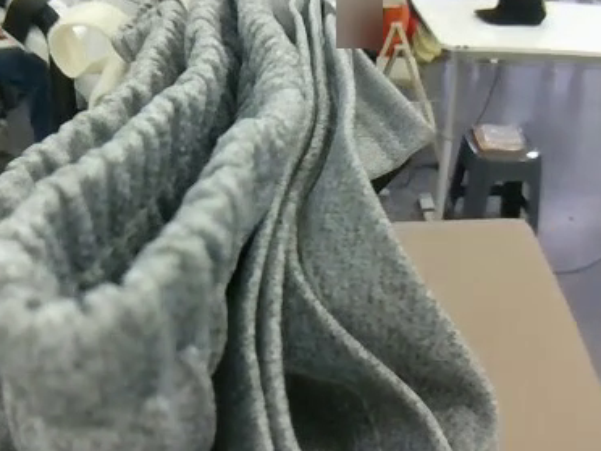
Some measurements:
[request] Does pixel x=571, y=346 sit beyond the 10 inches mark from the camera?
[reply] yes
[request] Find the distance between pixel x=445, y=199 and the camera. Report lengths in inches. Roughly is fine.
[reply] around 87 inches
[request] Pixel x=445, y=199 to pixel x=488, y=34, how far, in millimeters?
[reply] around 752 millimeters
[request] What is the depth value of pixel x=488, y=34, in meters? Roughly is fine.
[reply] around 1.62 meters
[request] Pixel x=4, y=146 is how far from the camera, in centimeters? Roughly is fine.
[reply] around 308 centimeters
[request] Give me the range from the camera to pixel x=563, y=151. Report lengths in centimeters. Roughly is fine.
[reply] around 275 centimeters
